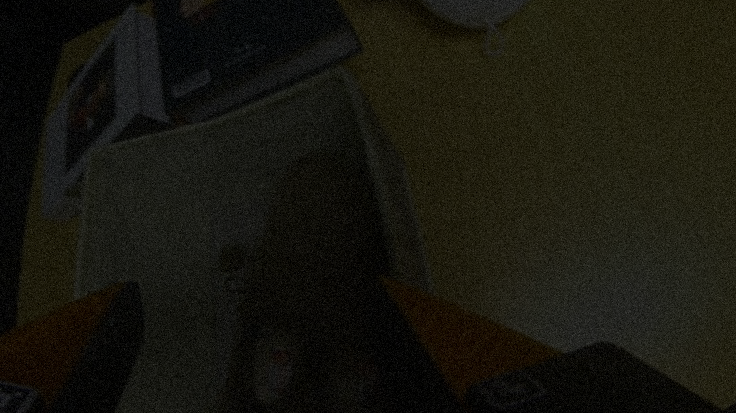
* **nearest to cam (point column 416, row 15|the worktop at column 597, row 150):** The worktop at column 597, row 150
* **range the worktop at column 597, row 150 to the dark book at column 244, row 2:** 34 centimetres
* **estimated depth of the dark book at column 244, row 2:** 34 centimetres
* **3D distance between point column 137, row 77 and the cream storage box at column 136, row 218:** 17 centimetres
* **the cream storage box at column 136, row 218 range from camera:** 32 centimetres
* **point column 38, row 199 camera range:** 54 centimetres
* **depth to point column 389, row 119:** 41 centimetres
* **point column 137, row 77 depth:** 37 centimetres
